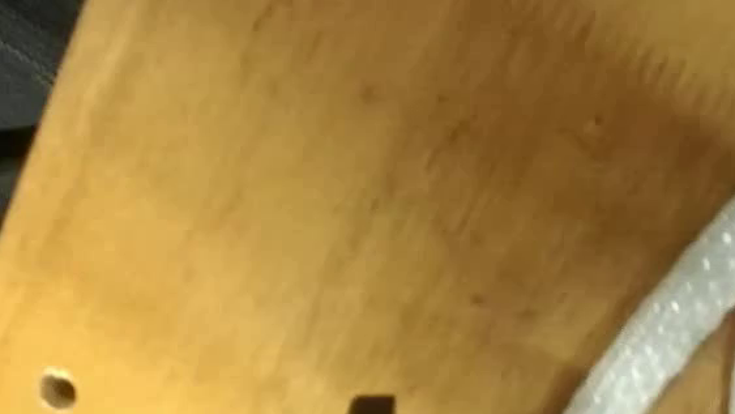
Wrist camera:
<question>Give the depth of pixel [427, 379] relative to the camera. Answer in inches.</question>
<answer>8.0 inches</answer>
<question>please estimate depth for pixel [107, 240]
Answer in inches.</question>
<answer>8.5 inches</answer>
<question>What's the z-distance of pixel [529, 209] from the camera (inches)?</question>
<answer>7.5 inches</answer>
<question>What depth does the camera see pixel [560, 363] at (inches)?</question>
<answer>7.7 inches</answer>
<question>Compute the depth of pixel [555, 329] in camera coordinates. Answer in inches.</question>
<answer>7.7 inches</answer>
<question>Distance between pixel [427, 379] and pixel [555, 329] please
Answer in inches.</question>
<answer>1.2 inches</answer>
<question>Could you check if pixel [559, 193] is closer to the camera than 5 inches?</question>
<answer>no</answer>
<question>Work out how far pixel [683, 380] is from the camera's viewpoint. Answer in inches.</question>
<answer>7.5 inches</answer>
